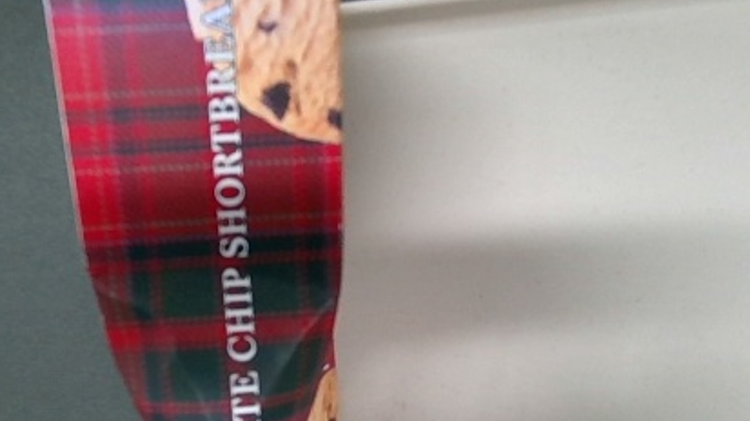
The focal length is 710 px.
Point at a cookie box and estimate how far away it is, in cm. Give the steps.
Position in the image: (191, 11)
Edges: (90, 276), (340, 241)
Apparent size = √((340 - 90)² + (276 - 241)²) = 252 px
True size ≈ 3.7 cm
Distance from the camera = focal length · true size / apparent size = 710 · 3.7 / 252 = 10.4 cm
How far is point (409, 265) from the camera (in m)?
0.218
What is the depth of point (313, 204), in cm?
10.2
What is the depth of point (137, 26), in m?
0.096
